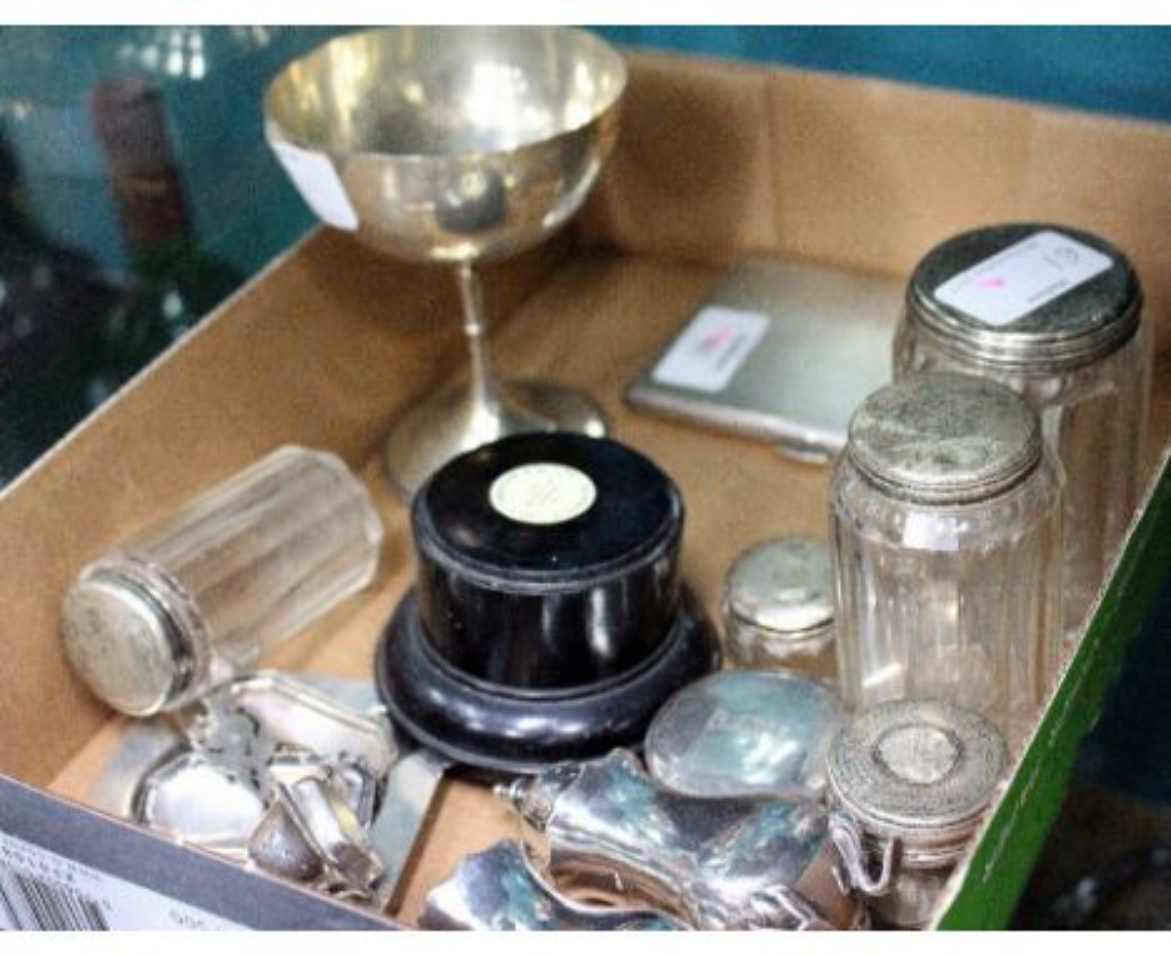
From where this photo was taken, how far away is the glass jar with silver lid @ (1054, 364), in cm? Number only. 69.7
The glass jar with silver lid @ (1054, 364) width, in cm? Number only. 6.6
Give an estimate of the overall length of the white paper tag @ (1022, 279). Answer in cm. Number only. 4.5
